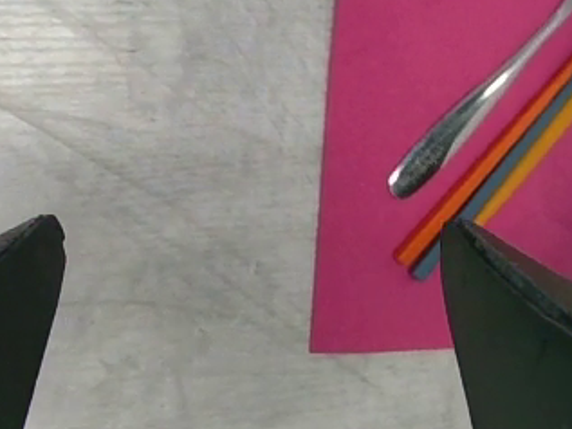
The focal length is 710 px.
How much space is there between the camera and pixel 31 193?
25.3cm

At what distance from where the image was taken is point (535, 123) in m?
0.317

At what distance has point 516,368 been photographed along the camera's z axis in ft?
0.349

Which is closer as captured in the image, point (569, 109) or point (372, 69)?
point (372, 69)

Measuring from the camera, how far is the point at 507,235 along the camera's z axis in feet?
1.068

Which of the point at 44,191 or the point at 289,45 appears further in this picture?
the point at 289,45

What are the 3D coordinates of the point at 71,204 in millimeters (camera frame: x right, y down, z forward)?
(-78, -4, 258)

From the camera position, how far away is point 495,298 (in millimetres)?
116

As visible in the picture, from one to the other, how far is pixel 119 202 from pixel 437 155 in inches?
5.35

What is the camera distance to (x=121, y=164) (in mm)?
263

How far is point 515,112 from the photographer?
12.56 inches

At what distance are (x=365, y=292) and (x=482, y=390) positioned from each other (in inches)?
7.11

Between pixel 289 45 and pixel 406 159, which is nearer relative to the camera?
pixel 289 45

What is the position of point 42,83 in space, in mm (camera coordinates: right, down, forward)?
(-87, -47, 249)

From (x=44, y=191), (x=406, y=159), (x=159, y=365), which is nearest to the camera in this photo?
(x=44, y=191)

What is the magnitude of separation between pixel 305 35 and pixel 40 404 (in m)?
0.173

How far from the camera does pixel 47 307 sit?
0.142 m

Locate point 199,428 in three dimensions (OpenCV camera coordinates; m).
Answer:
(-0.034, 0.084, 0.287)

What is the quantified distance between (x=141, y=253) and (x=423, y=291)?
0.124 metres

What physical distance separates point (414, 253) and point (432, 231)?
0.49 inches

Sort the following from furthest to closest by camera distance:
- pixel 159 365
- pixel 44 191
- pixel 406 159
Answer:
pixel 406 159
pixel 159 365
pixel 44 191

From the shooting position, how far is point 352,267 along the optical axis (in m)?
0.301
